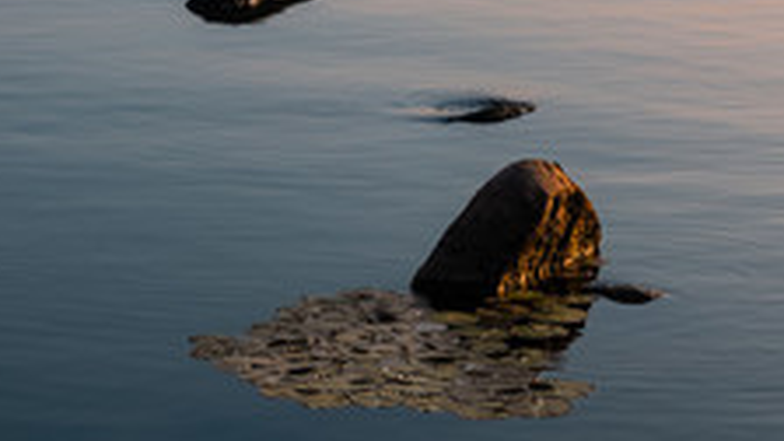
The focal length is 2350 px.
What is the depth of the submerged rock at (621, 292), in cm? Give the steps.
Edge pixels: (588, 293), (664, 296)
Physical size ≈ 39.2 cm
Size in pixels = √((664 − 588)² + (296 − 293)²) = 76 px
Distance = focal length × physical size ÷ size in pixels = 2350 × 39.2 ÷ 76 = 1212.1 cm
